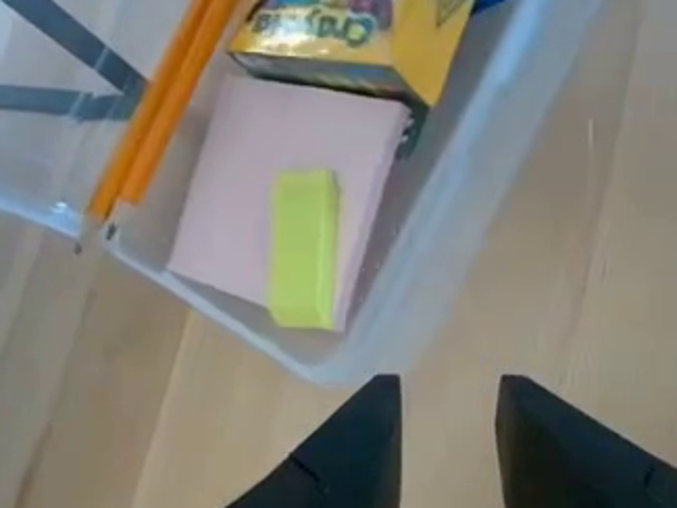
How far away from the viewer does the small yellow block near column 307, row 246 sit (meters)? The small yellow block near column 307, row 246 is at a depth of 0.226 meters.
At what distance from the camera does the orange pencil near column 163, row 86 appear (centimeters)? From where the picture was taken, the orange pencil near column 163, row 86 is about 23.9 centimeters away.
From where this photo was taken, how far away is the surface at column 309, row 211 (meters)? The surface at column 309, row 211 sits 0.227 meters from the camera.
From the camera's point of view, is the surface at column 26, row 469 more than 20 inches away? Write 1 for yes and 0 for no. 0
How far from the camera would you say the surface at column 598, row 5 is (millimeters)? From where the picture was taken, the surface at column 598, row 5 is about 238 millimeters away.
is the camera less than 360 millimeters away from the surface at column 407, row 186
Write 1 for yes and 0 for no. 1
